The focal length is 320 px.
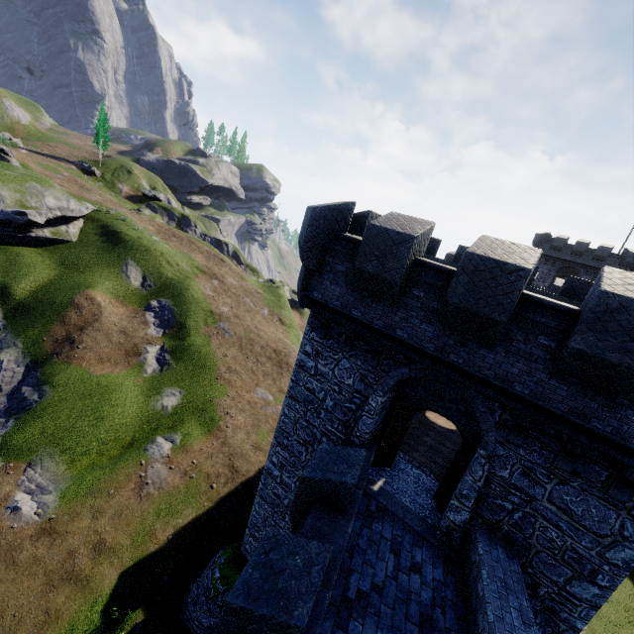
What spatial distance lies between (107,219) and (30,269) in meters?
12.9

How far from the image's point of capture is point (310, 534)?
6.79 meters

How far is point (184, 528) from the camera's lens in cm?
1727

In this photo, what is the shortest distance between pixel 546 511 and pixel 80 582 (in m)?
19.0

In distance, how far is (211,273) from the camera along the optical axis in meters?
45.1

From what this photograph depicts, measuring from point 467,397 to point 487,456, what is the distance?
5.02ft

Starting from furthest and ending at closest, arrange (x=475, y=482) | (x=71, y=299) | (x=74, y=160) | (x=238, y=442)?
(x=74, y=160) > (x=71, y=299) > (x=238, y=442) > (x=475, y=482)

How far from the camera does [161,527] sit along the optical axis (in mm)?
17094

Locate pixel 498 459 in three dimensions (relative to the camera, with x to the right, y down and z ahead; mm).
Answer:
(4596, 3595, 8016)

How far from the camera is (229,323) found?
1451 inches

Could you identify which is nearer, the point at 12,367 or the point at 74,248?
the point at 12,367

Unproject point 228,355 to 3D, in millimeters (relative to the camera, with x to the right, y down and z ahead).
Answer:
(-9107, 3918, 32562)

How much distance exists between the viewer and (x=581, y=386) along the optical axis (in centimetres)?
658

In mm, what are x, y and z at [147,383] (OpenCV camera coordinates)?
(-14671, 5774, 27375)

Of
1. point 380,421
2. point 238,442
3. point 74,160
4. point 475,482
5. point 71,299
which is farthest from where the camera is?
point 74,160

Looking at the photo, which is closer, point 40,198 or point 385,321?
point 385,321

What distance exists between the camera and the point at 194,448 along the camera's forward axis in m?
22.1

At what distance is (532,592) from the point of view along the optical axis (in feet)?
25.8

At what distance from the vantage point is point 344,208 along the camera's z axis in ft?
30.8

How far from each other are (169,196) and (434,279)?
242ft

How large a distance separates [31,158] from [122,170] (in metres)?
14.9

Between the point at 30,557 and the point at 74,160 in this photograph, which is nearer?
the point at 30,557

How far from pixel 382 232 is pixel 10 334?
3489 cm
